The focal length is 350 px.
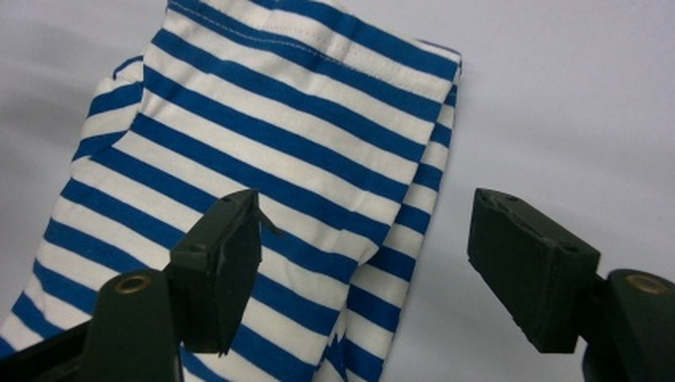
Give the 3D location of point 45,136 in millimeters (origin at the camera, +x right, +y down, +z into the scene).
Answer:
(-156, -29, 184)

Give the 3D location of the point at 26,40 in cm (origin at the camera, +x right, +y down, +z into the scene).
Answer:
(-18.7, -9.0, 20.7)

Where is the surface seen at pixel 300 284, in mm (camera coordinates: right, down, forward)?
(-13, 33, 123)

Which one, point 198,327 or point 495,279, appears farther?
point 495,279

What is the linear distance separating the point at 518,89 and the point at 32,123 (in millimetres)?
249

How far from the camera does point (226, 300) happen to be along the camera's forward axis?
0.066m

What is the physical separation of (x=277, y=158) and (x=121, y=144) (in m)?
0.069

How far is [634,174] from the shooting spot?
13.6 cm

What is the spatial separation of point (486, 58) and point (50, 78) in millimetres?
235

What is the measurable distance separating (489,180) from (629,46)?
3.45 inches

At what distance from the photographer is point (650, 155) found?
0.137 metres

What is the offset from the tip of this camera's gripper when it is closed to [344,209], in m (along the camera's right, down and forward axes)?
(-0.006, 0.001, 0.021)

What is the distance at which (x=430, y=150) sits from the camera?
14.2 cm

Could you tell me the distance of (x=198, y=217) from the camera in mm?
140

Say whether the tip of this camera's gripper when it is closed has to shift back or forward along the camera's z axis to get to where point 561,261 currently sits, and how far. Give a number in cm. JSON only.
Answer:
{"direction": "back", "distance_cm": 4.7}

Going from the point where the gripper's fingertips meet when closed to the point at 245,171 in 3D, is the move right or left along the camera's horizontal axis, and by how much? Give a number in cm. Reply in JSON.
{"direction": "left", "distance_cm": 4.6}

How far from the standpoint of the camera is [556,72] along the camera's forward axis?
152mm

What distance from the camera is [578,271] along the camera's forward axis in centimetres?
6.5

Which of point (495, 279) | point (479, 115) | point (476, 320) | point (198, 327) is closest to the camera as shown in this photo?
point (198, 327)

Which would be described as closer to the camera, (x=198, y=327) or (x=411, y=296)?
(x=198, y=327)

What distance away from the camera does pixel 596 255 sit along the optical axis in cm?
6.5

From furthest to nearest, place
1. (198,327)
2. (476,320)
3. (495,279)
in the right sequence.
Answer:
(476,320) > (495,279) > (198,327)

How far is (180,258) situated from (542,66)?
165mm

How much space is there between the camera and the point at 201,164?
0.145 meters

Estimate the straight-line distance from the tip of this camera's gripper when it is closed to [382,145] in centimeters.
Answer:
3.8

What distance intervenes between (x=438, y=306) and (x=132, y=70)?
6.29 inches
